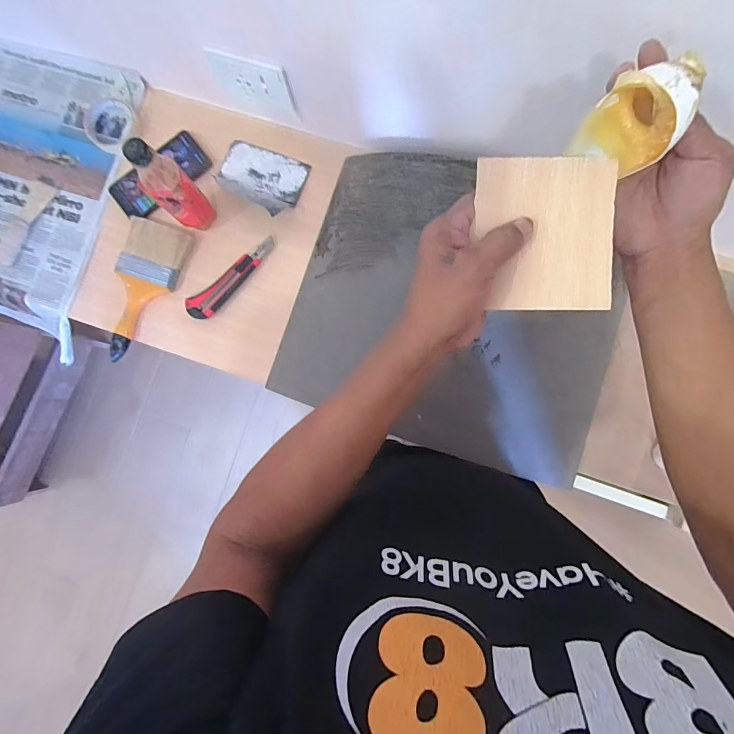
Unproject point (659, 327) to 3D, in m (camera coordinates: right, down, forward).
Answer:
(0.255, -0.034, 0.334)

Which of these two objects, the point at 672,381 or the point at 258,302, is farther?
the point at 258,302

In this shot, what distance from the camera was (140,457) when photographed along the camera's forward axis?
1.50m

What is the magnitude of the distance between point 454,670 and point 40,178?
0.86 meters

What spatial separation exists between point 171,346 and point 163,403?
3.316ft

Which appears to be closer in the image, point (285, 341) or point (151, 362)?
point (285, 341)

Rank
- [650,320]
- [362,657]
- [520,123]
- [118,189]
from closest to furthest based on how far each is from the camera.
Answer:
1. [362,657]
2. [650,320]
3. [520,123]
4. [118,189]

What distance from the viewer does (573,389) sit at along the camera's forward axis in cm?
57.7

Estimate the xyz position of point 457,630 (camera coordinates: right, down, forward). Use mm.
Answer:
(49, 141, 205)

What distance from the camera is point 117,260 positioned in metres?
0.60

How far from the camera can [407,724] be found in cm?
15.9

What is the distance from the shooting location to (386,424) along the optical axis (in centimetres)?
33.3

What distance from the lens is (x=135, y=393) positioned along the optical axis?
145.1 cm

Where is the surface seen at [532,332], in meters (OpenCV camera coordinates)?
(0.229, -0.048, 0.528)

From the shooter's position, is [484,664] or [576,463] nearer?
[484,664]

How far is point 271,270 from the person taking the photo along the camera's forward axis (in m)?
0.62

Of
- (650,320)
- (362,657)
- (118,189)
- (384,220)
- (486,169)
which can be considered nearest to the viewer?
(362,657)

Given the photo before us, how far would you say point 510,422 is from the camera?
1.755ft

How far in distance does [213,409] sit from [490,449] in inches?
46.51

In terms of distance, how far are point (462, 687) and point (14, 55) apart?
3.378ft

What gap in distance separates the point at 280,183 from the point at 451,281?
46.1 centimetres

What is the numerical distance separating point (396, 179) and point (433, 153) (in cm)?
6.2

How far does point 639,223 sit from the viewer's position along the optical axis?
1.095 ft
